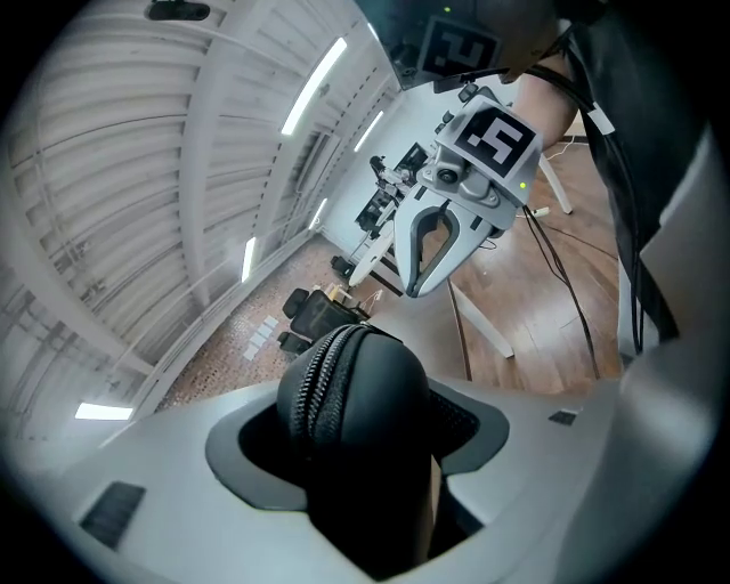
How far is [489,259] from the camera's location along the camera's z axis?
4.076 ft

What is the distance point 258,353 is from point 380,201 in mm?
4658

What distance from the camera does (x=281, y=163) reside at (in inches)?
91.91

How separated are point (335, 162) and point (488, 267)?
435.6cm

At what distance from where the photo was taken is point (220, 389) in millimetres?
2298

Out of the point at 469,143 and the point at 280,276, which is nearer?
the point at 469,143

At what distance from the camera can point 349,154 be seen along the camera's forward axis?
12.229 ft

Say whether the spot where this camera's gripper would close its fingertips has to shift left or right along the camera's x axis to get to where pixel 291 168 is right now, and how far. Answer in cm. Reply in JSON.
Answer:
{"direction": "left", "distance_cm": 118.4}

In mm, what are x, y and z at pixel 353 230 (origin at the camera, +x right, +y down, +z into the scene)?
(-201, -1576, 4623)

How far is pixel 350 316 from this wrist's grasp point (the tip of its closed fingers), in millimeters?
1604

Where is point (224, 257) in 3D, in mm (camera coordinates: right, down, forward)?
(-2510, -564, 2666)

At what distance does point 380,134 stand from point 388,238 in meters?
3.754

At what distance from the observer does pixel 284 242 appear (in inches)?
171.02

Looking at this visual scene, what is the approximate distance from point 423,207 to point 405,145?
5.077 metres

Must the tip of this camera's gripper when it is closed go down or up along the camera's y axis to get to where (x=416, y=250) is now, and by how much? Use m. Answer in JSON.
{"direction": "up", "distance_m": 0.092}

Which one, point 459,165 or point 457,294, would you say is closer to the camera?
point 459,165

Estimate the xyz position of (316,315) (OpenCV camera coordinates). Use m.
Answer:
(-0.432, 0.274, 1.655)

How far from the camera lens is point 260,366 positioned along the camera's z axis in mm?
2991

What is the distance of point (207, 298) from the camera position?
2.539 metres

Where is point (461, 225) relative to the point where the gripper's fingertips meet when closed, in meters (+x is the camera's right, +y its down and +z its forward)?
(0.090, -0.114, 0.038)

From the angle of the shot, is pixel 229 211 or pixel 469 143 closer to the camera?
pixel 469 143

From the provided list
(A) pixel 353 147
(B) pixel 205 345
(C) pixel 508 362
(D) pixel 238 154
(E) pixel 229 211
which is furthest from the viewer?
(A) pixel 353 147

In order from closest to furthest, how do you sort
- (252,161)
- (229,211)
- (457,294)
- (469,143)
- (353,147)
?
(469,143), (457,294), (252,161), (229,211), (353,147)

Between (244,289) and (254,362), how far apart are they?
1.680m

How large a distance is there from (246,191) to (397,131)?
384.8 cm

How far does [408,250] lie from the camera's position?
0.169 m

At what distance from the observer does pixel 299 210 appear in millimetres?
4010
